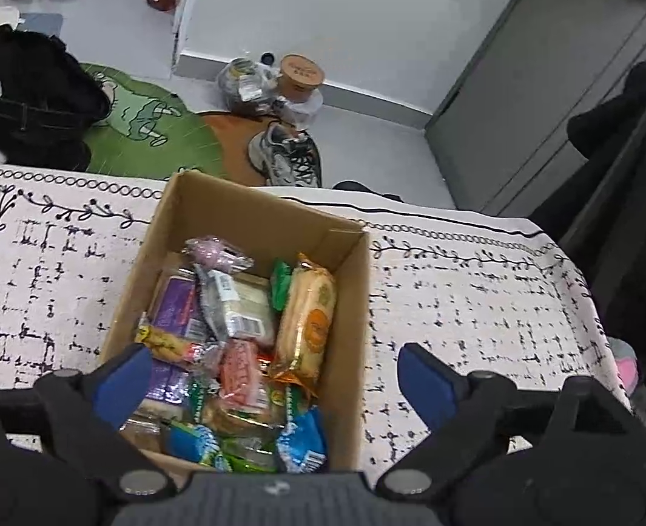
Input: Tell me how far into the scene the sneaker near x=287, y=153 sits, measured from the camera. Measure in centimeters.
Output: 105.5
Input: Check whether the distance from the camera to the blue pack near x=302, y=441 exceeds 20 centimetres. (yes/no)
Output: Yes.
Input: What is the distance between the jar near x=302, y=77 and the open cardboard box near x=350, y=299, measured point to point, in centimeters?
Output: 102.1
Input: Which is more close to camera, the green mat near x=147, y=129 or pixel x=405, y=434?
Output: pixel x=405, y=434
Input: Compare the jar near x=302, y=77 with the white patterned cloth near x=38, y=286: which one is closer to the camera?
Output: white patterned cloth
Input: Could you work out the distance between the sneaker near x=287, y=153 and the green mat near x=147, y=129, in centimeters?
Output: 37.1
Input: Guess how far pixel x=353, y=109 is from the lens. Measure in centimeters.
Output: 148.7
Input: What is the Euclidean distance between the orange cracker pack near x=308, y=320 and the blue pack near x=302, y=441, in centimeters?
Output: 9.2
